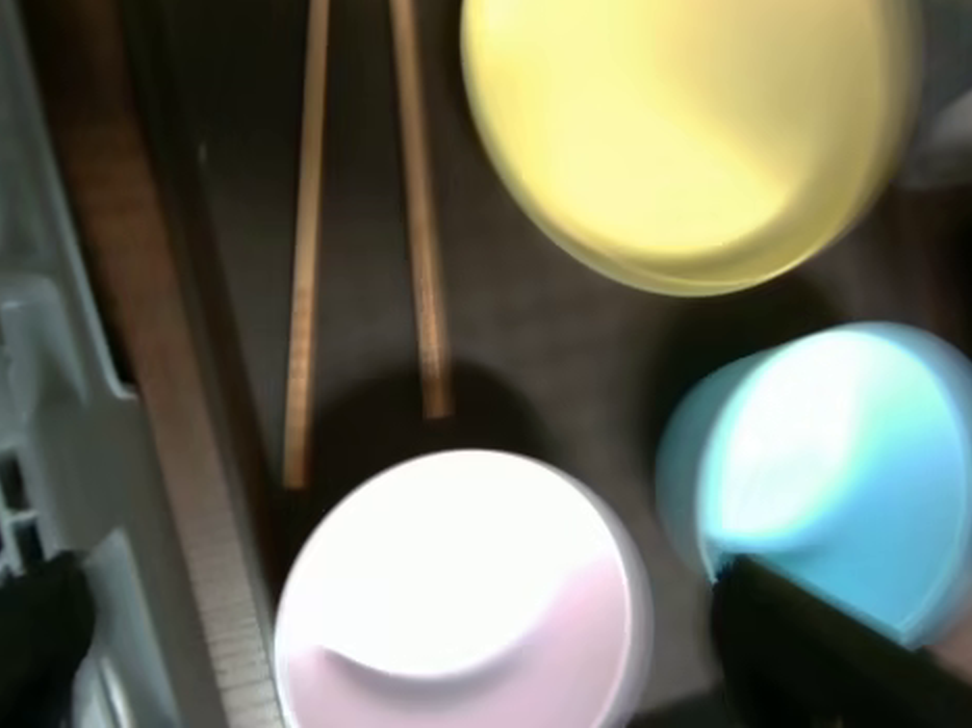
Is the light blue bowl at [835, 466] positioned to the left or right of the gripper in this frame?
The light blue bowl? right.
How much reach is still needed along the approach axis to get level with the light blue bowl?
The light blue bowl is 16.7 cm ahead.
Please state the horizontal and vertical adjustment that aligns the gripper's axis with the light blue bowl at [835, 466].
Move 19.0 cm right and 9.8 cm down.
